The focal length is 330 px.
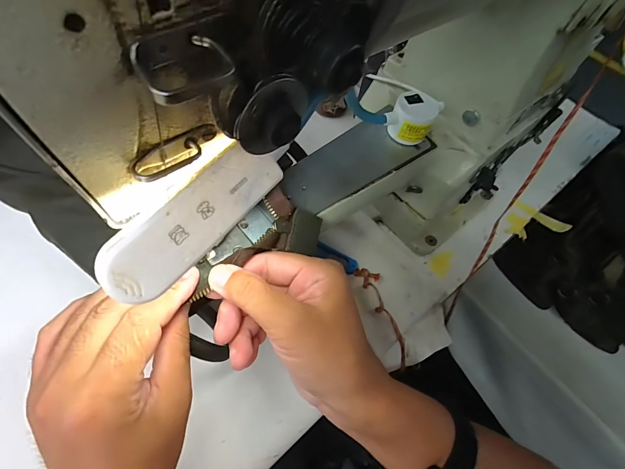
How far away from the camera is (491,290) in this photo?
23.78 inches

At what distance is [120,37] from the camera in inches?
2.86

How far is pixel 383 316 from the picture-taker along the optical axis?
1.180ft

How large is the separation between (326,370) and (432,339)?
24.0cm

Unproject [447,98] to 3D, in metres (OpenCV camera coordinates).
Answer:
(0.124, -0.125, 0.307)

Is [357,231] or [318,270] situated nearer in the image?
[318,270]

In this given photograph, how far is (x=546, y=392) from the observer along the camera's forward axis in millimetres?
599

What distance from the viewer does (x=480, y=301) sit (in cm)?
62.2

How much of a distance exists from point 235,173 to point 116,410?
12.6cm

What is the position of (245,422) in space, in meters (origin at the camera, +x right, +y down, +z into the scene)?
(-0.061, 0.172, 0.304)

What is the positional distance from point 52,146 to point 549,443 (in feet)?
2.851

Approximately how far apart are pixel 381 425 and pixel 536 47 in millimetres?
278

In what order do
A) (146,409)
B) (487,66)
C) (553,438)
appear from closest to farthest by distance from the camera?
1. (146,409)
2. (487,66)
3. (553,438)

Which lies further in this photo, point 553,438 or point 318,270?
point 553,438

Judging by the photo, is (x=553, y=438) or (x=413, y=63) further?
(x=553, y=438)

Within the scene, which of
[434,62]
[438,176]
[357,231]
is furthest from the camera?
[357,231]

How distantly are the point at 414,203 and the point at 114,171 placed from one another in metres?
0.329

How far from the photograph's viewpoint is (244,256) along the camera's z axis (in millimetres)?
221

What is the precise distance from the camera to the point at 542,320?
0.615 metres

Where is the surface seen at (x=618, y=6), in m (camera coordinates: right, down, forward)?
(0.205, -0.152, 0.222)

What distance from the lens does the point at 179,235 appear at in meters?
0.117

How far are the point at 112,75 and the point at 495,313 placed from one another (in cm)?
67.7

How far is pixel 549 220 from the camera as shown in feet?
1.516
